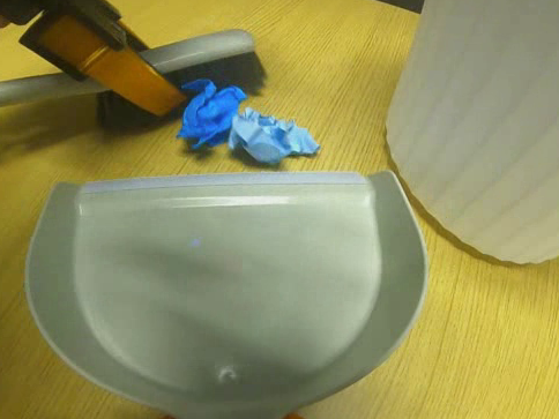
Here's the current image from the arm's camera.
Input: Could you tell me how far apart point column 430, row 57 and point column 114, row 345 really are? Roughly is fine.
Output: 9 inches
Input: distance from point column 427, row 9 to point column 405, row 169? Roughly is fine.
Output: 5 inches
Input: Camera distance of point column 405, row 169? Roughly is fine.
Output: 9 inches
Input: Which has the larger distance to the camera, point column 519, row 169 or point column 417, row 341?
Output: point column 417, row 341
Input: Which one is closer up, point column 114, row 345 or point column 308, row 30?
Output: point column 114, row 345
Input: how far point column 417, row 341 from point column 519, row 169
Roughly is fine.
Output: 5 inches
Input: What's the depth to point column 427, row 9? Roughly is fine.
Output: 6 inches
